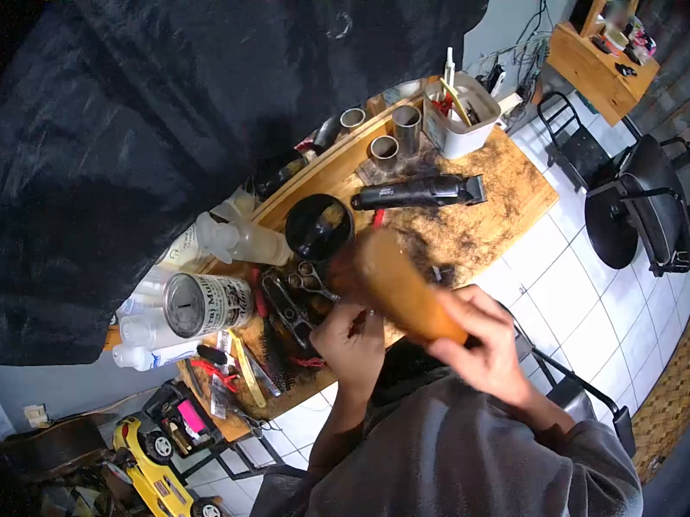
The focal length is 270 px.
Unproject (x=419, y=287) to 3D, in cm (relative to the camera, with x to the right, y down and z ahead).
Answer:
(5.7, 2.2, 19.7)

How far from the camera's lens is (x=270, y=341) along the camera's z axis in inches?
15.67

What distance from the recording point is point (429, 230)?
37.6 cm

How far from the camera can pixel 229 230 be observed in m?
0.280

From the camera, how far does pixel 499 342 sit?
0.194 meters

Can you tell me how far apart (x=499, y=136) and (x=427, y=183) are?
18.2cm

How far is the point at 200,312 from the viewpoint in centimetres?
29.2

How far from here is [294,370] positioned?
0.393 metres

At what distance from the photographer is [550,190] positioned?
0.337 meters

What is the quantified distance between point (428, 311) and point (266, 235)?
257mm

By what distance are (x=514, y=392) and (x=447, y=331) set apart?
11.1cm

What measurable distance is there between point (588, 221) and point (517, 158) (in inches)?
48.60

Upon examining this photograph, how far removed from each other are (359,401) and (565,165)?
5.116 ft

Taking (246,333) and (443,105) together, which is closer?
(443,105)

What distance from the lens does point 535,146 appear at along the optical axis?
1118 millimetres

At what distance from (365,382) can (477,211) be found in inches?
11.46

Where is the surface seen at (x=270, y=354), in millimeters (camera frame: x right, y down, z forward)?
(-122, 154, 399)

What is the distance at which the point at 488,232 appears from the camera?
1.169 feet

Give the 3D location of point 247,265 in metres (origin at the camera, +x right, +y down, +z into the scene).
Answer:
(-0.169, 0.012, 0.437)
